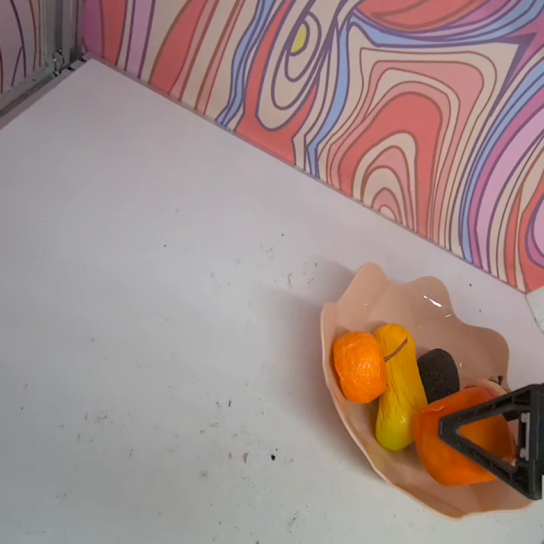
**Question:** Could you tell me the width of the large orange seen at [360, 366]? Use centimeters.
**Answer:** 4.2 cm

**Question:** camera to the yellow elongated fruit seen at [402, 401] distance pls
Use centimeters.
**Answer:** 37.8 cm

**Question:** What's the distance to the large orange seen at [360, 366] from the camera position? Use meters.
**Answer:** 0.369 m

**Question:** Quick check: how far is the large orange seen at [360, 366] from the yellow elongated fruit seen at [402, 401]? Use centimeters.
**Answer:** 4.9 cm

